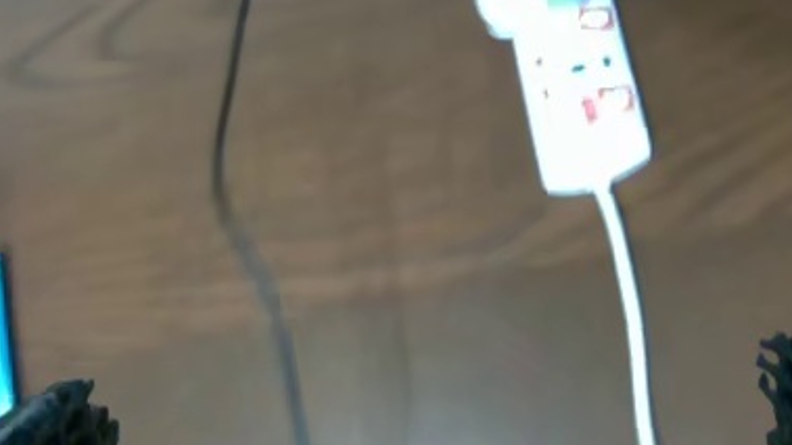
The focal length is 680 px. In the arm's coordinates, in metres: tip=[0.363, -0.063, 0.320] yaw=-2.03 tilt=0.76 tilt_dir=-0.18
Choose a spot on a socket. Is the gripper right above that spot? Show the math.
Socket: pixel (567, 42)
Spot straight below the gripper: (552, 383)
Gap right in the picture ≈ 0.021 m
Gap up in the picture ≈ 0.202 m
Picture right, in the arm's axes = (cos(yaw), sin(yaw)) = (cos(-2.03), sin(-2.03)) = (-0.443, -0.896)
Picture up, in the arm's axes = (-sin(yaw), cos(yaw)) = (0.896, -0.443)
Move = gap right × picture right + gap up × picture up = 0.021 × (-0.443, -0.896) + 0.202 × (0.896, -0.443) = (0.172, -0.108) m
New position = tip + move = (0.363, -0.063) + (0.172, -0.108) = (0.535, -0.171) m
Distance to move = √(0.172² + (-0.108)²) = 0.203 m
Lined up (within 0.02 m)? 0.203 ≥ 0.02, so no
